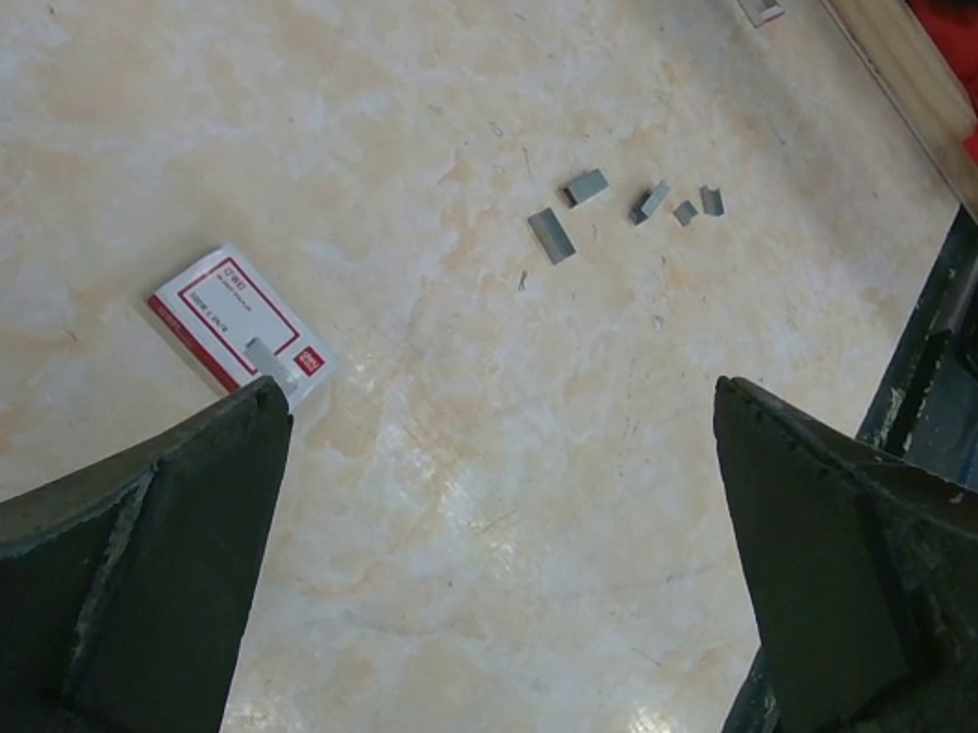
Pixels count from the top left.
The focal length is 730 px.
how wide would u say the small red-edged box at (223,311) is
Answer in m. No need to be exact. Reply in plain English.

Somewhere near 0.04 meters.

Need to know how long the small red-edged box at (223,311) is before moving on. Answer in m. No need to be exact. Reply in plain English.

0.07 meters, roughly.

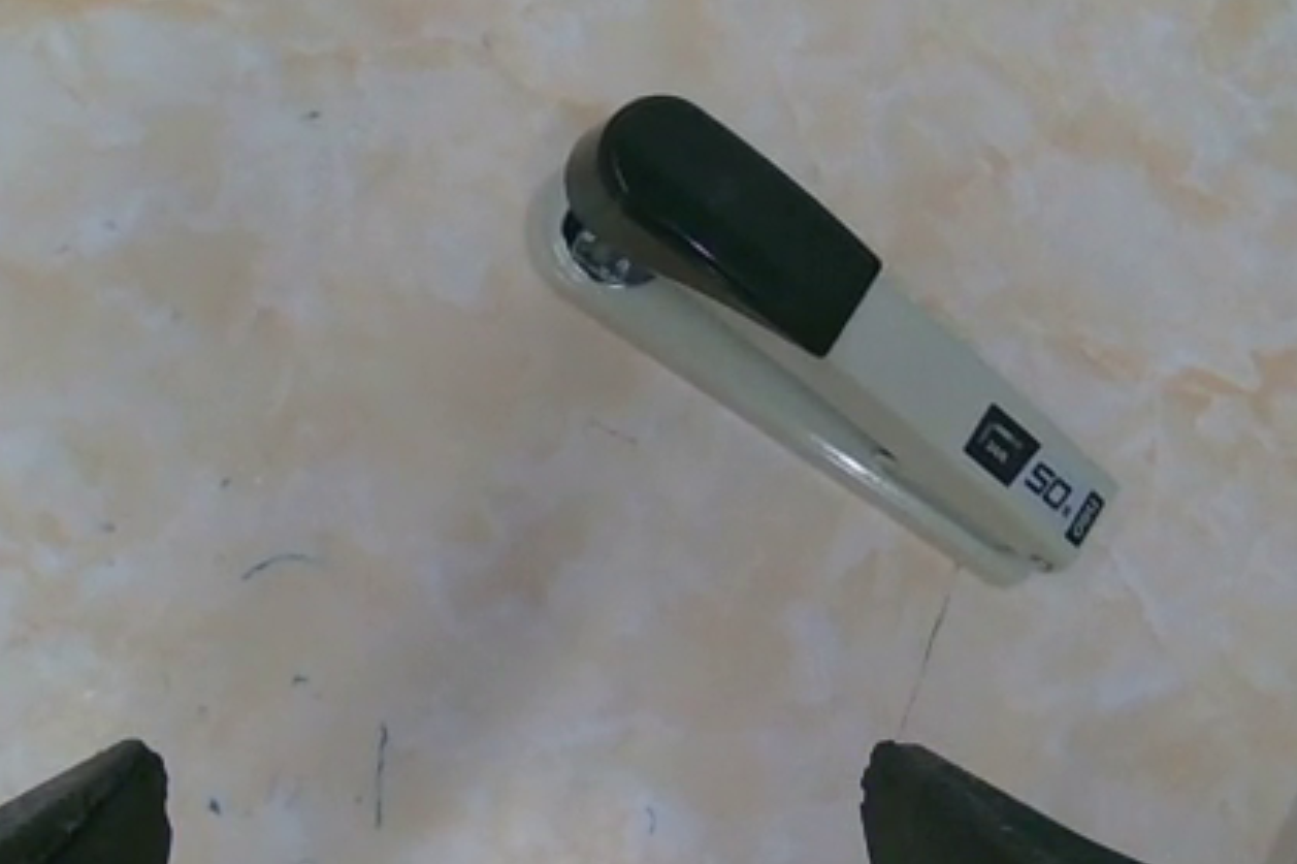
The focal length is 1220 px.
Need to know how long the stapler at (667,227) is before moving on. Answer in m. No need to be exact. Reply in plain English.

0.14 meters, roughly.

